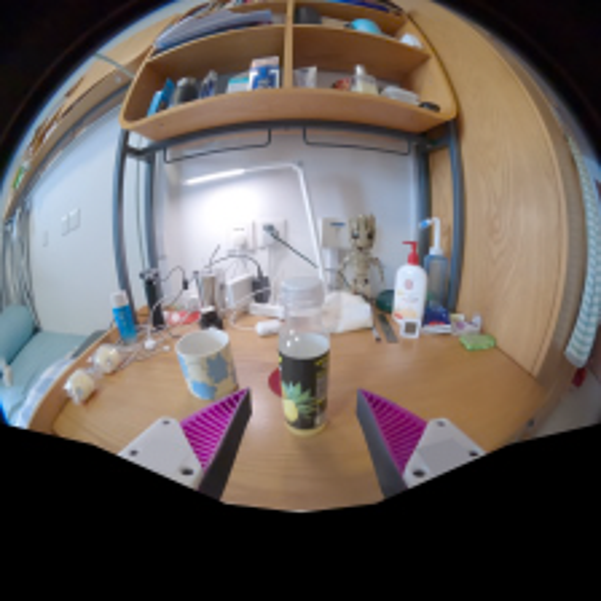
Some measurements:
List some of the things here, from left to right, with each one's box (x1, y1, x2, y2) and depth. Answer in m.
- blue spray can: [110, 290, 137, 343], 0.407 m
- blue floral mug: [177, 327, 239, 402], 0.278 m
- white power adapter: [225, 274, 252, 309], 0.568 m
- red round coaster: [268, 368, 282, 397], 0.341 m
- clear plastic bottle: [279, 276, 330, 435], 0.208 m
- white tissue: [322, 292, 373, 333], 0.508 m
- groot figurine: [341, 215, 384, 300], 0.516 m
- white pump bottle: [392, 241, 427, 322], 0.474 m
- clear blue pump bottle: [419, 217, 448, 309], 0.521 m
- green plastic packet: [459, 333, 496, 351], 0.387 m

